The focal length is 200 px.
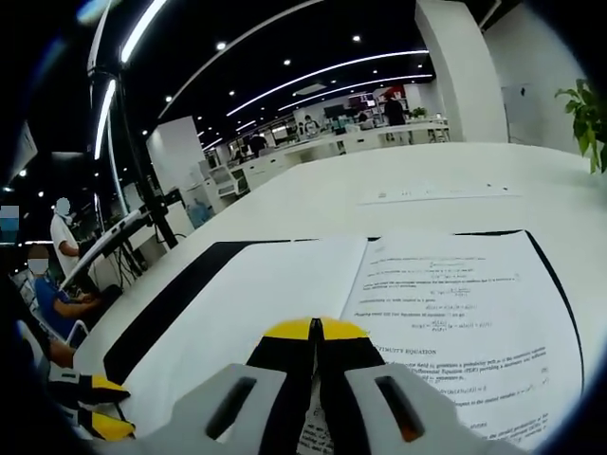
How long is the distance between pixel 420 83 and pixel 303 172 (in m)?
6.734

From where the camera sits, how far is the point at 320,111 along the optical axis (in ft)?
17.605

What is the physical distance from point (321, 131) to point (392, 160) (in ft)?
17.541

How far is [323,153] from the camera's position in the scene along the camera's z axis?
3.407 meters

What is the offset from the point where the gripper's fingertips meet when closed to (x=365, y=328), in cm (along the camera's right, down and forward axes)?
(3.0, -0.1, -1.2)

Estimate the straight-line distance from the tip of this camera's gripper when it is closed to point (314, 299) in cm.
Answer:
3.0

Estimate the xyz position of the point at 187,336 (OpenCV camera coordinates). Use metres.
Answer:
(-0.124, 0.103, 0.151)

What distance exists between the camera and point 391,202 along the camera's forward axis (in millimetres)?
289

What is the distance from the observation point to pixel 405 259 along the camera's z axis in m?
0.156

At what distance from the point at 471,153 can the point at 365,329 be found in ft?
2.107

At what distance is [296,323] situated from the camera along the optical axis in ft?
0.319

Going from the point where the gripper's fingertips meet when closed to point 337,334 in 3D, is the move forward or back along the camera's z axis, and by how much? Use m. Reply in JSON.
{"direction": "back", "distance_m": 0.042}

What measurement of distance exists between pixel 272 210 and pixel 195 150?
4.758 metres

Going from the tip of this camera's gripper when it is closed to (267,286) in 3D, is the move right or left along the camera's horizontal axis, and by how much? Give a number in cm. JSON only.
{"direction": "left", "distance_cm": 4.7}

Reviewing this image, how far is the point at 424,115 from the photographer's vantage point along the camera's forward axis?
12.327ft

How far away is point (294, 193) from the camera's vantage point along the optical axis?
489 mm

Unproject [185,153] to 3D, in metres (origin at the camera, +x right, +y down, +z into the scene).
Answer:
(-2.885, -1.824, 3.655)

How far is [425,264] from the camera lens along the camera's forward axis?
142 millimetres

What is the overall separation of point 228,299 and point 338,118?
567.5cm

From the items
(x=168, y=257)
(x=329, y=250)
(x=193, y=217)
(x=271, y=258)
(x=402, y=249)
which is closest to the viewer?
(x=402, y=249)

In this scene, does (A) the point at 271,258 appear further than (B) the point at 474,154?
No

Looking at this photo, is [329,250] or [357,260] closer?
[357,260]

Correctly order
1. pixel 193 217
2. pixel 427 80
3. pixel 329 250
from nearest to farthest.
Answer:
pixel 329 250 → pixel 193 217 → pixel 427 80

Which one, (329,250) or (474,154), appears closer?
(329,250)

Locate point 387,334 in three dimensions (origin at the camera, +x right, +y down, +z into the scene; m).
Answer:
(0.046, 0.061, 0.104)

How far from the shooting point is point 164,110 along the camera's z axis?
105.60 inches

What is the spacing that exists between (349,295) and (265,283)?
3.61 inches
